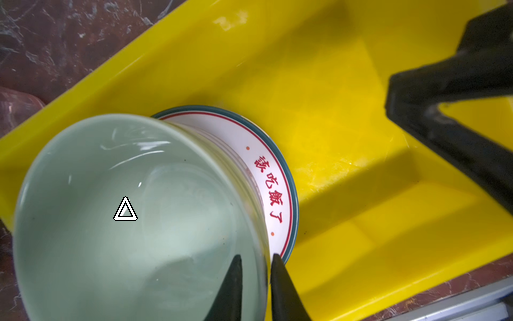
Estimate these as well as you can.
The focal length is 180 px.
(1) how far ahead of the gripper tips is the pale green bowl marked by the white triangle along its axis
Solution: 4.4cm or so.
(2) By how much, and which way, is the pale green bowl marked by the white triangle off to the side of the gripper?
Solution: About 9.6cm to the left, I think.
